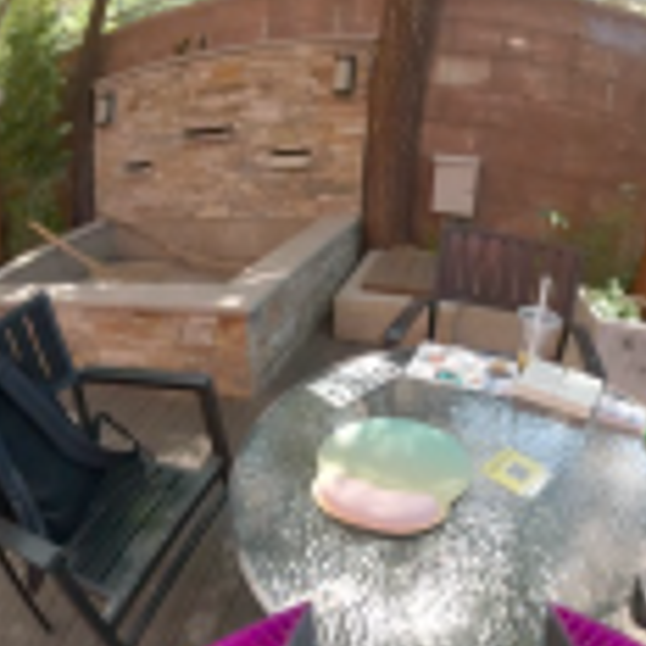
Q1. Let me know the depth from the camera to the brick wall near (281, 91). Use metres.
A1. 3.365 metres.

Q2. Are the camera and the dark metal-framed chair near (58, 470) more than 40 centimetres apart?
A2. Yes.

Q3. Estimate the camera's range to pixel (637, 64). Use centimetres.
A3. 271.8 centimetres.

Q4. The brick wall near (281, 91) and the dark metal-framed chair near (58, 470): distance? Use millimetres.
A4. 3162 millimetres.

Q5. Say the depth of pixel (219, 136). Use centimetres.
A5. 362.1 centimetres.

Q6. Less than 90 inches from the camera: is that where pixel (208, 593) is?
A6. Yes.

